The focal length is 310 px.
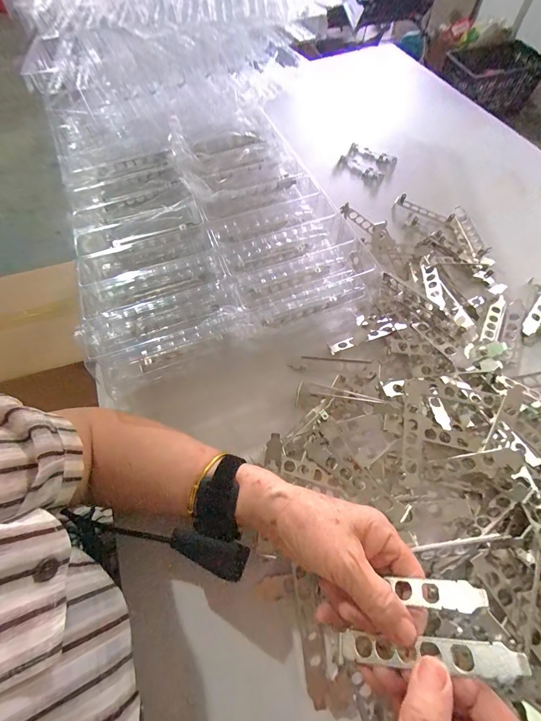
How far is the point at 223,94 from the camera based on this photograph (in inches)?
26.52

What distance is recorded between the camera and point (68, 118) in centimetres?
68.3

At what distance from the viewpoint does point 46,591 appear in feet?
0.64

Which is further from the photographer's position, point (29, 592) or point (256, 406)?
point (256, 406)

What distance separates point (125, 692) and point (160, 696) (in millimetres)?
100

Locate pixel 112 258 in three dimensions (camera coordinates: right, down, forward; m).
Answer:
(-0.215, -0.139, 0.422)

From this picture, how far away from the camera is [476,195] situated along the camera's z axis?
60.1 centimetres

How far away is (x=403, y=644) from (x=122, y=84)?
958 millimetres

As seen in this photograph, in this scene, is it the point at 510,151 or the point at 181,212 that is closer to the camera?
the point at 181,212

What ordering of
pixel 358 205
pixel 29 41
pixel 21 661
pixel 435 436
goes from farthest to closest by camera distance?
pixel 29 41 → pixel 358 205 → pixel 435 436 → pixel 21 661

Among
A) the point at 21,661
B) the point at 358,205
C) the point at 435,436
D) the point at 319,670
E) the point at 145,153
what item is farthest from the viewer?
the point at 358,205

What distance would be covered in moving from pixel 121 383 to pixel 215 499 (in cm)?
17.8

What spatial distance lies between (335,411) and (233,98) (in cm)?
72.9

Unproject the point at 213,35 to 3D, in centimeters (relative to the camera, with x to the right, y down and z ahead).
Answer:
(-10.9, -61.6, 59.1)

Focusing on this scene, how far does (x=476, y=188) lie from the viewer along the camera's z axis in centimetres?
61.7

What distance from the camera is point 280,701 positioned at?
10.92 inches

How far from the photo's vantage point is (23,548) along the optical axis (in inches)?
7.49

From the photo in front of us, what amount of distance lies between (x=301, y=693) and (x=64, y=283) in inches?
39.52

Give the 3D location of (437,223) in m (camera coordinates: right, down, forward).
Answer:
(0.296, -0.242, 0.551)

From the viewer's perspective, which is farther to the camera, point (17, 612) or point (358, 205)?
point (358, 205)

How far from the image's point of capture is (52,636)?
18.2 centimetres

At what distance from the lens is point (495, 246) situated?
20.93 inches

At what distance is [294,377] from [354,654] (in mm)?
274
